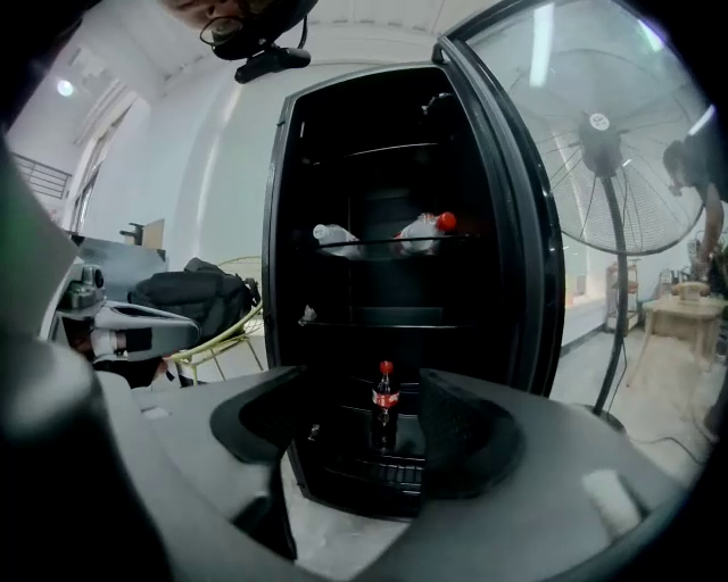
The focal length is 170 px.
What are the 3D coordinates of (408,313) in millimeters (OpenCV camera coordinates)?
(147, 82, 497)

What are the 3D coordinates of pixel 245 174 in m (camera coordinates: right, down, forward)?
(-0.735, -0.716, 0.879)

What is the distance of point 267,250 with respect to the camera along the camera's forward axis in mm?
256

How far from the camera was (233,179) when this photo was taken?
87.8 cm

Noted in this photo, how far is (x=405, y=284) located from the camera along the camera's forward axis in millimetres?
502

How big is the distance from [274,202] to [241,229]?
853mm

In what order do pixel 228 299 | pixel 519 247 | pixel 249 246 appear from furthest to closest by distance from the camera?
pixel 249 246 → pixel 228 299 → pixel 519 247

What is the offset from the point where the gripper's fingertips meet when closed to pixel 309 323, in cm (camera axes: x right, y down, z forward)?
(-8.1, 1.5, 19.2)

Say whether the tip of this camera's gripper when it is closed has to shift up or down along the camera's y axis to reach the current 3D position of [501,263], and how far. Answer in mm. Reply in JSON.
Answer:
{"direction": "up", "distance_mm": 81}

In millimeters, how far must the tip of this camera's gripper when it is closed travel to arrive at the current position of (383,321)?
421

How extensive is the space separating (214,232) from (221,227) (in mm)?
61

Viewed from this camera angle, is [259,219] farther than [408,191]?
Yes

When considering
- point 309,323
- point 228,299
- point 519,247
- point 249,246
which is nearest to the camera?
point 519,247

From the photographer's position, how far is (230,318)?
0.413 metres

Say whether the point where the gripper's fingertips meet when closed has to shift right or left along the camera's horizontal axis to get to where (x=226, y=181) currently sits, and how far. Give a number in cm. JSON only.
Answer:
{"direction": "left", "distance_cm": 87.4}

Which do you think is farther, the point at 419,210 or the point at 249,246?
the point at 249,246

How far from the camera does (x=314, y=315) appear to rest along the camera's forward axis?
357 mm

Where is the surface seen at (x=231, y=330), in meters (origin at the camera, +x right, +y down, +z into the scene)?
(-0.298, 0.105, 0.343)

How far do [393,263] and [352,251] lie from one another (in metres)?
0.147

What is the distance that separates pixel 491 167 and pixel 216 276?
689 millimetres

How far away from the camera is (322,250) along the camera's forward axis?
381 millimetres

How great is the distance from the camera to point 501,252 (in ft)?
0.587

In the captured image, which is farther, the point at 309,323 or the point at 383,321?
the point at 383,321

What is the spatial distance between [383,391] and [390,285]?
0.292m

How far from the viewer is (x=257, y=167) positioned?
88.0 cm

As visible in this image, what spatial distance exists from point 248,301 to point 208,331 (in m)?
0.158

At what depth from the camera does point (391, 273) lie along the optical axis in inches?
20.20
